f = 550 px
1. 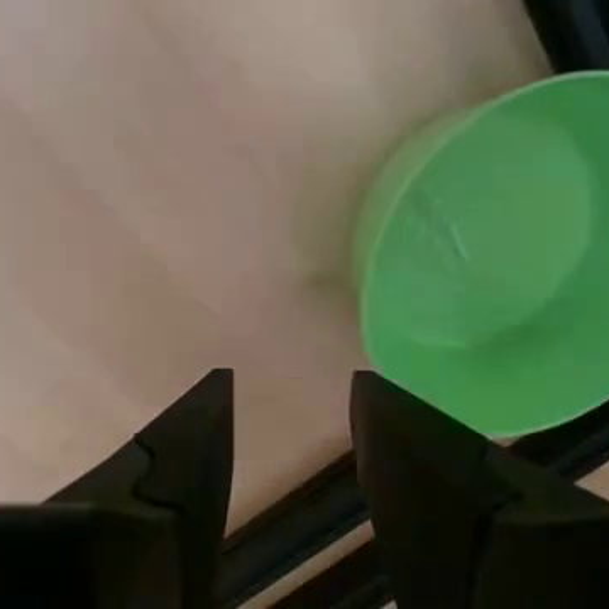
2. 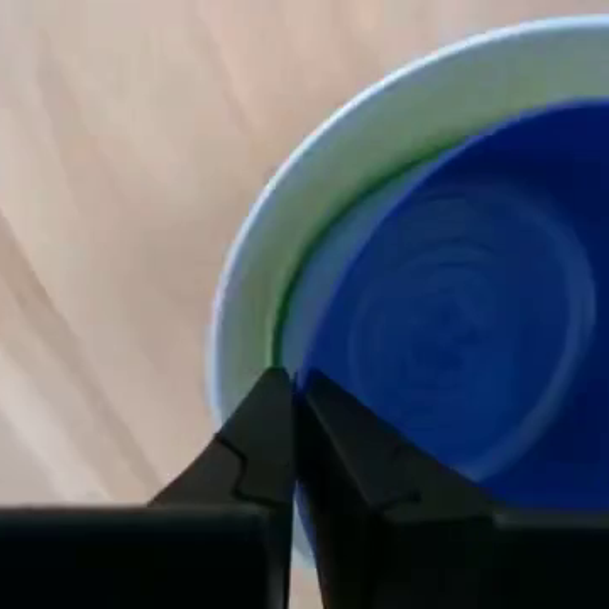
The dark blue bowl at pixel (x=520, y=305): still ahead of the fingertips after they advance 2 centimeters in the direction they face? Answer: yes
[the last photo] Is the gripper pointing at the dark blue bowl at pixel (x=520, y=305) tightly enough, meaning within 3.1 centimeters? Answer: no
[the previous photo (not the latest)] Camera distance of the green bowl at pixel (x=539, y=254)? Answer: 21.2 centimeters
